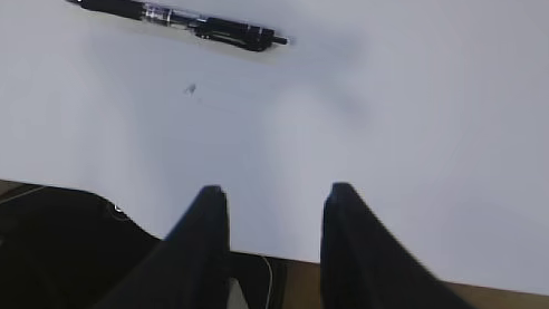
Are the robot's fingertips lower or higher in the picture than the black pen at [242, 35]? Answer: lower
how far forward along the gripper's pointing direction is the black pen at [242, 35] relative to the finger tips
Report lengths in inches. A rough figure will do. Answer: 9 inches
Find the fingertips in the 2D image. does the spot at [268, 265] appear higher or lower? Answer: lower
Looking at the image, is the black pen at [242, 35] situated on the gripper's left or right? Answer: left
